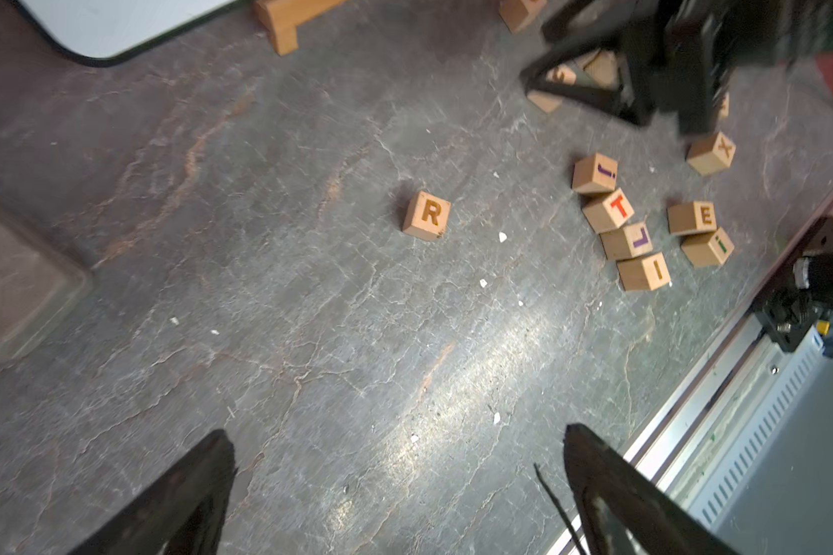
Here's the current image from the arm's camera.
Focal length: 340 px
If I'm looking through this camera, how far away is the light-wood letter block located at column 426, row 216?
Approximately 0.283m.

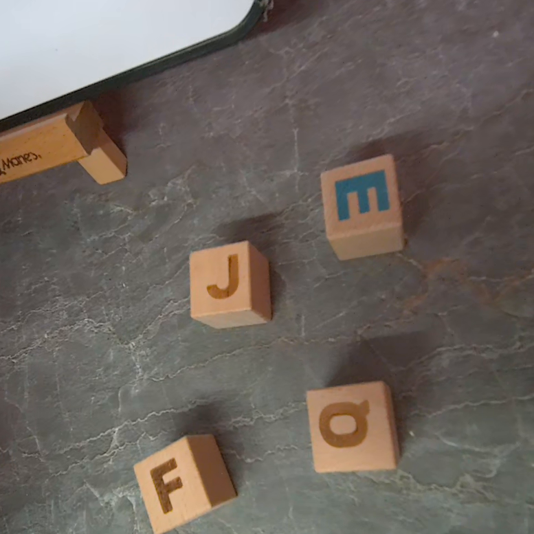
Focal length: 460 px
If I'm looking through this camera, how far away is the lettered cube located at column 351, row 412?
Approximately 0.173m.

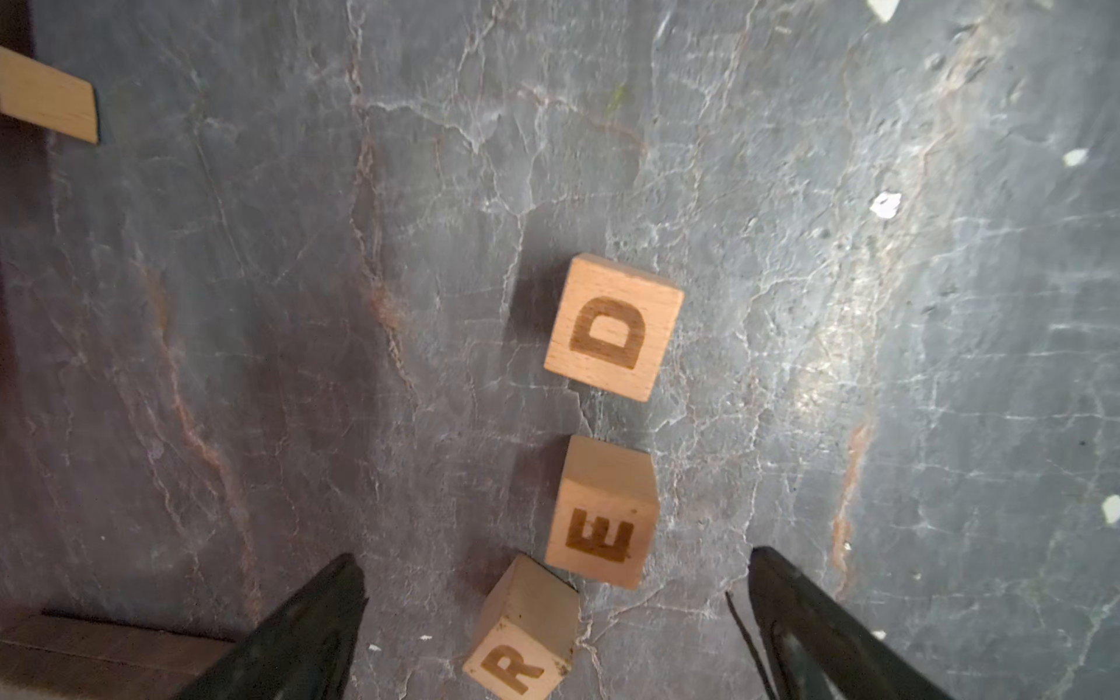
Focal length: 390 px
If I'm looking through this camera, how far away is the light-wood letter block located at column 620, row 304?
Approximately 0.102m.

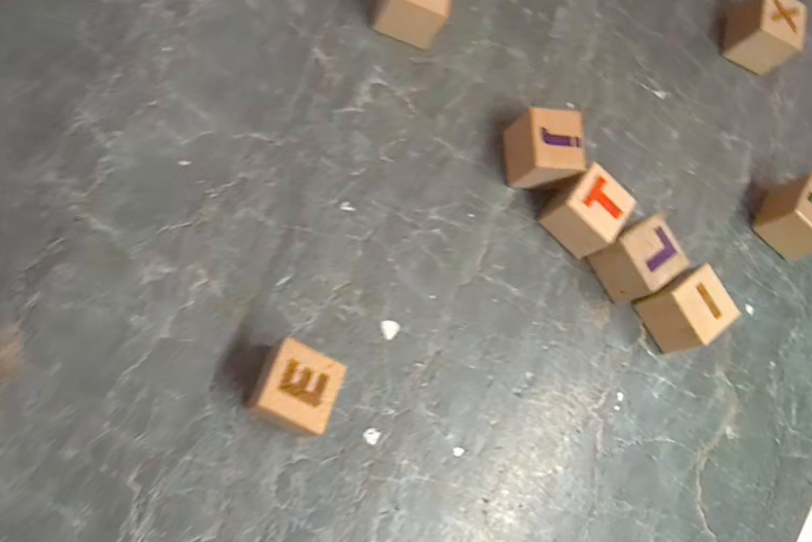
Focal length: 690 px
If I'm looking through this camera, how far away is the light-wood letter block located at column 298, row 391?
Approximately 0.285m.

